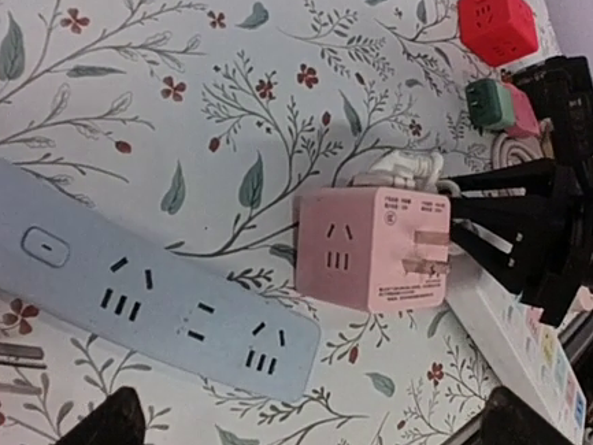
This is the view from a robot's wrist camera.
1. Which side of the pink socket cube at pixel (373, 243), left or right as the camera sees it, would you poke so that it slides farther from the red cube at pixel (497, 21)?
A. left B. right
B. right
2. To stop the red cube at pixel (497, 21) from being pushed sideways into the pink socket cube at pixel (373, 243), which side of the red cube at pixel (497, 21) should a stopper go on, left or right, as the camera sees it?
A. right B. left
B. left
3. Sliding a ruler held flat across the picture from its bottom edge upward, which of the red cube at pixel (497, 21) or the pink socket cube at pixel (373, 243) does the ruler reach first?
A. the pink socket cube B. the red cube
A. the pink socket cube
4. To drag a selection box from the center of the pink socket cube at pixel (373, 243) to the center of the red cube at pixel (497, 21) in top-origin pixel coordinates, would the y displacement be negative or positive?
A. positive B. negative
B. negative
